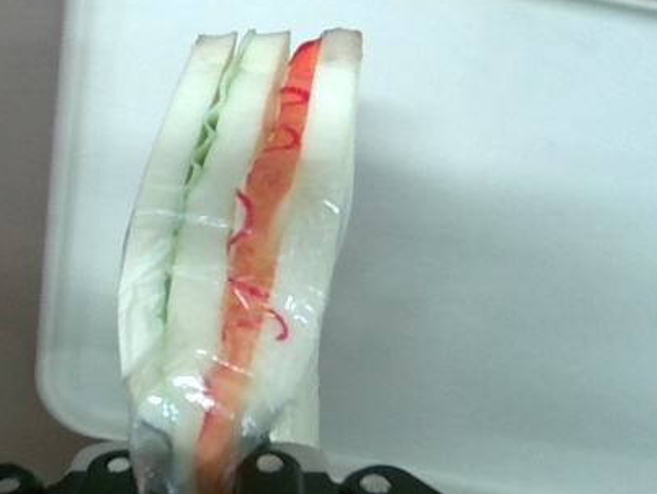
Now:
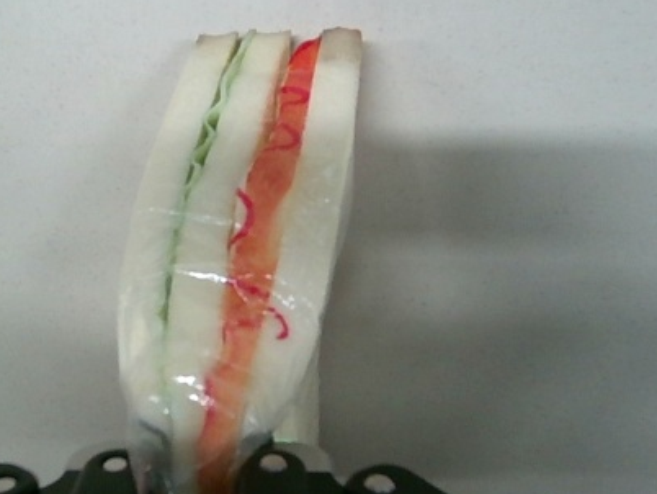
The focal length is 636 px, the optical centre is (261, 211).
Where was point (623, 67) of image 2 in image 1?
out of view
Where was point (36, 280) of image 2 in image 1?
hidden
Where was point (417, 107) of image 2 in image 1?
[542, 155]
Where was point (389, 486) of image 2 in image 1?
on the gripper
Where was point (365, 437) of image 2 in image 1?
[452, 363]
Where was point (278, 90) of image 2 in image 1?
moved
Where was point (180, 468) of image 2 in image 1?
moved
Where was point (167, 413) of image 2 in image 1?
moved
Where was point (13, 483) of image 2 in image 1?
on the gripper
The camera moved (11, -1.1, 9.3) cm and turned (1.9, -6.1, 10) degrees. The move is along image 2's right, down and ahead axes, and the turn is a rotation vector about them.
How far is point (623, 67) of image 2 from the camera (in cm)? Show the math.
Match in image 1: out of view, so can't triangulate
Depth ≈ 18.1 cm
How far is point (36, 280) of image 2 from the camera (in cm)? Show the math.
Match in image 1: hidden, so can't triangulate
Depth ≈ 22.0 cm
